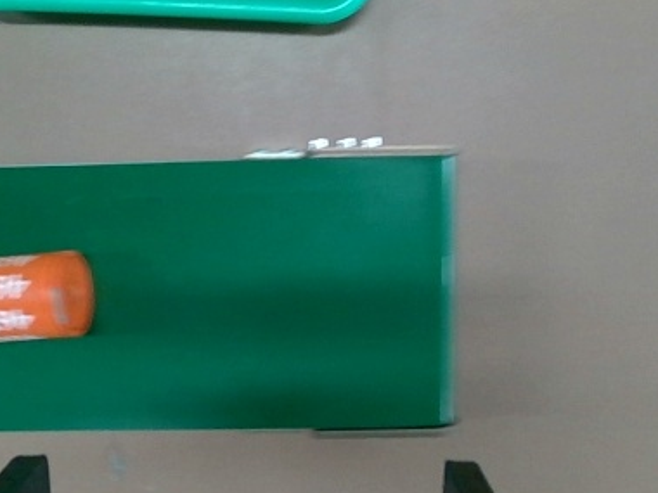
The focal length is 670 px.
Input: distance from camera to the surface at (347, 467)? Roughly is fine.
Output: 45 cm.
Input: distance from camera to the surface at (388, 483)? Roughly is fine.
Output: 45 cm.
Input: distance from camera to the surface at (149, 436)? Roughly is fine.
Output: 44 cm.
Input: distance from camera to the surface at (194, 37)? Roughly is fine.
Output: 41 cm.
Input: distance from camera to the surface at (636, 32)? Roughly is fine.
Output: 42 cm.
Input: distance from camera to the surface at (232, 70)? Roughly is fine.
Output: 41 cm.
